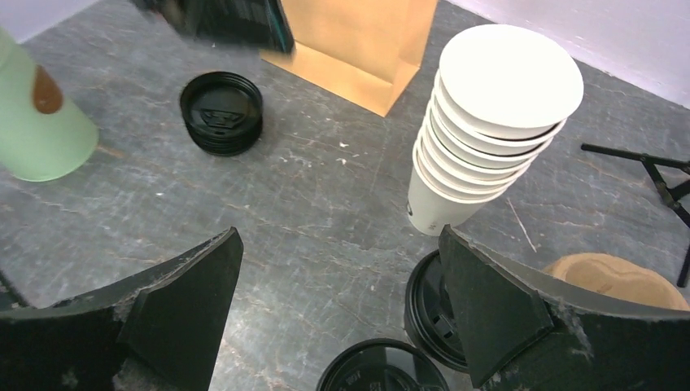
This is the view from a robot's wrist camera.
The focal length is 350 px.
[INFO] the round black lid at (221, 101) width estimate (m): 0.088
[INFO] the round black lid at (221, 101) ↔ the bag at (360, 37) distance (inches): 7.1
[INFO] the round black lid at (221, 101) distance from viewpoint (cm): 41.9
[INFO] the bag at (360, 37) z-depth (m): 0.394
